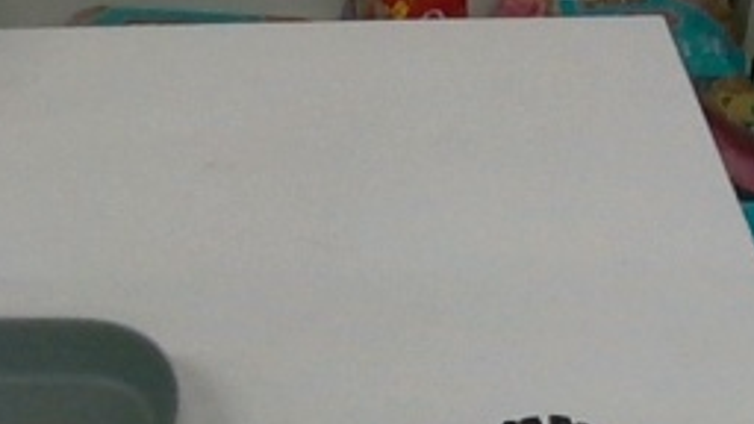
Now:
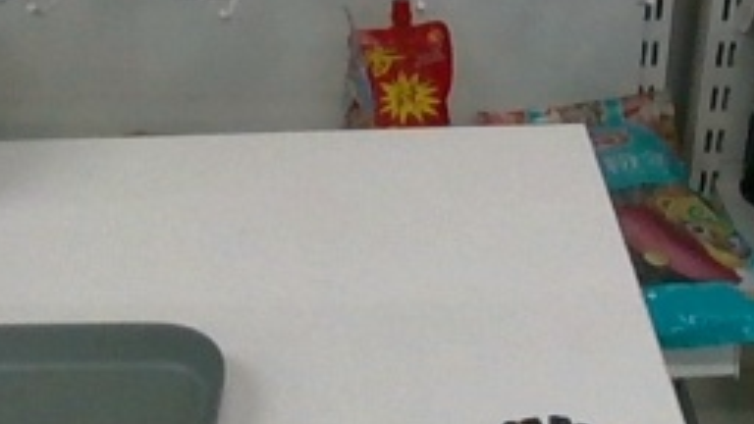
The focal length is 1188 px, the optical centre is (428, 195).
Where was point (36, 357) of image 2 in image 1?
out of view
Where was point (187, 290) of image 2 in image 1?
[131, 254]
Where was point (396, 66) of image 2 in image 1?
out of view
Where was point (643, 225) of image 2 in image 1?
hidden
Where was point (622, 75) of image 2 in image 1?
out of view
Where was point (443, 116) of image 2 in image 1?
out of view
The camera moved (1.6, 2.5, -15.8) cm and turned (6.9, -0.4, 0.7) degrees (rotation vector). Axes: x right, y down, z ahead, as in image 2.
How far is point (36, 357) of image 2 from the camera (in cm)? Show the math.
Same point in image 1: out of view, so can't triangulate
Estimated depth ≈ 49.8 cm
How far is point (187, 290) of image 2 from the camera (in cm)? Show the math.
Same point in image 1: (131, 254)
Lens distortion: small
Corrected for the turn = (131, 254) rotated by (-6.9, 0.4, -0.7) degrees = (137, 402)
Disparity in y = 402 − 290 = 112 px
Pixels from centre = 402 − 195 = 207 px
Depth = (focal length × move down − pixels from centre × move ahead) ÷ disparity = (1188 × 2.5 − 207 × (-15.8)) ÷ 112 = (2970 − (-3270.6)) ÷ 112 = 6240.6 ÷ 112 = 55.7 cm
